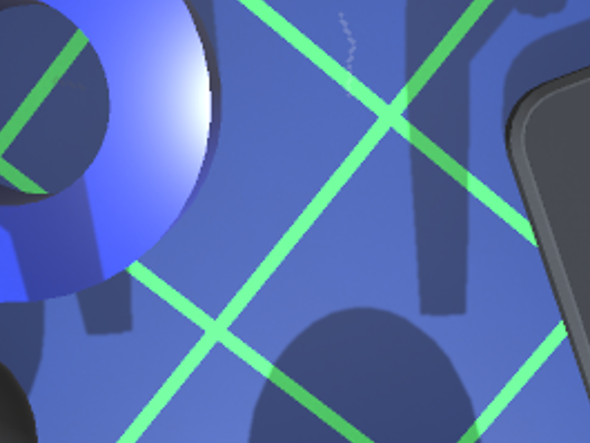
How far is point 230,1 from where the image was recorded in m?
0.16

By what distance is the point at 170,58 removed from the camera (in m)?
0.14

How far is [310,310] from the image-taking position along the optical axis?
0.17 metres

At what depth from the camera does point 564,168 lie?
0.16 metres

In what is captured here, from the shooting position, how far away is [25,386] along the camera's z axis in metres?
0.17

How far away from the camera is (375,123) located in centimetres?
16.4

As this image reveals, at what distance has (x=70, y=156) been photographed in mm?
166

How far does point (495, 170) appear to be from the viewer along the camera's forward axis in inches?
6.48

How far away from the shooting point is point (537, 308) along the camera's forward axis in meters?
0.17
